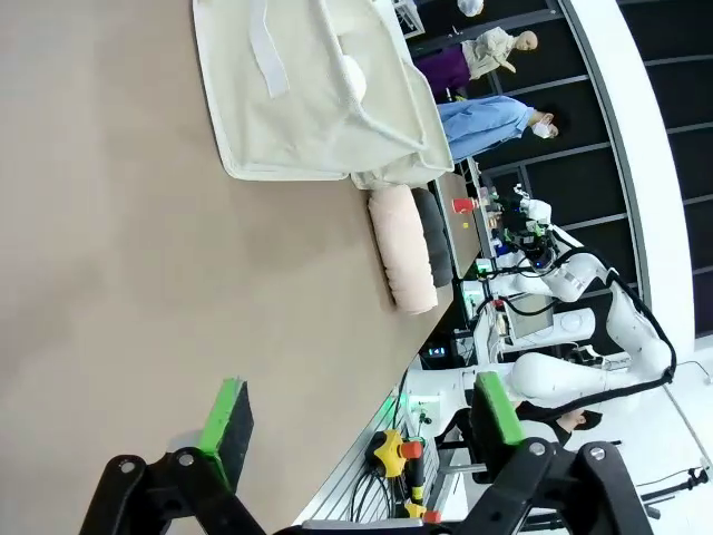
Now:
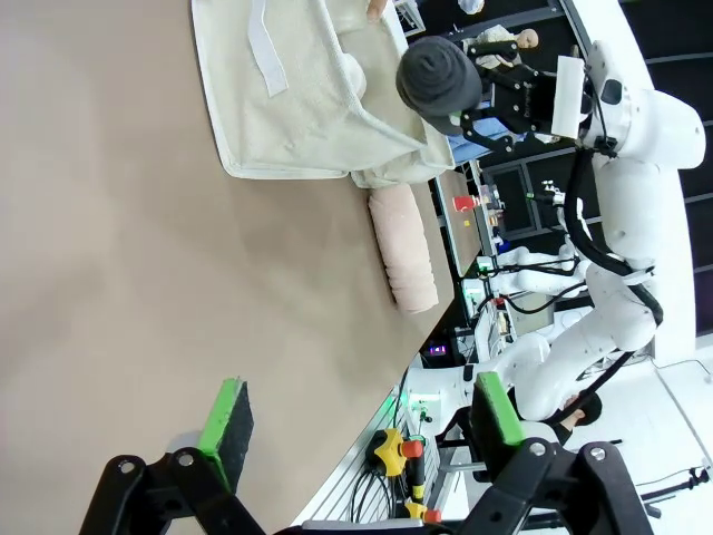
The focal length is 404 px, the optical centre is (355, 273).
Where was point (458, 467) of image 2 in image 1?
[457, 468]
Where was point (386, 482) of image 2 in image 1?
[385, 483]
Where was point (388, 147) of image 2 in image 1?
[388, 149]
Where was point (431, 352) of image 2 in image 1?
[430, 354]
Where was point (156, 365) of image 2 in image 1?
[157, 365]
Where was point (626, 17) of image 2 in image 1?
[625, 19]
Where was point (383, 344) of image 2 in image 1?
[383, 346]
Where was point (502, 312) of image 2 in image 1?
[502, 314]
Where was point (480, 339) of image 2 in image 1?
[479, 341]
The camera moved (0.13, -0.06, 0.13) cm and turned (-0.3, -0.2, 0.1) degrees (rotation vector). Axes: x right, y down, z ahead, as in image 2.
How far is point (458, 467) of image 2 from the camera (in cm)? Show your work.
Same point in image 1: (457, 468)
Lens distortion: too large to triangulate
Estimated depth ≈ 118.2 cm
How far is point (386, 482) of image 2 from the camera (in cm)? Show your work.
Same point in image 1: (385, 483)
Lens distortion: too large to triangulate
Estimated depth ≈ 80.8 cm
